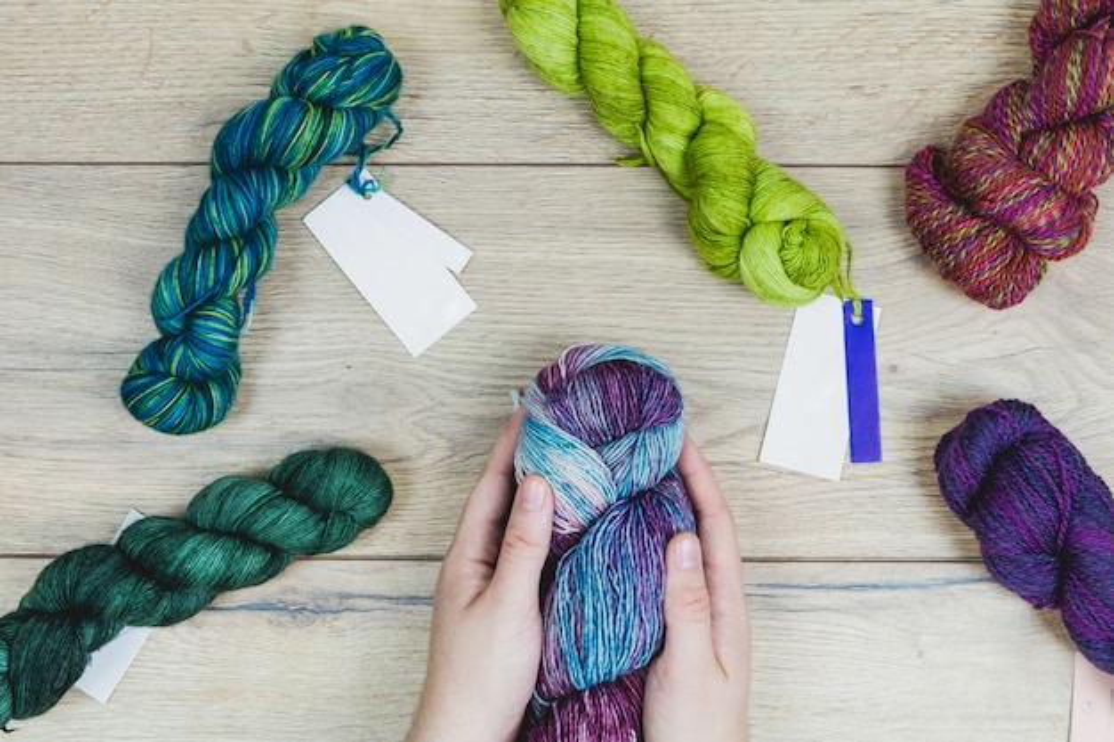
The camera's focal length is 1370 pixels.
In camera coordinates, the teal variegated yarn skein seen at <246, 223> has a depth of 715 millimeters.
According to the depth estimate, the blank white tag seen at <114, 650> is 749 millimeters from the camera.
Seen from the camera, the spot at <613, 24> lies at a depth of 712 millimeters.
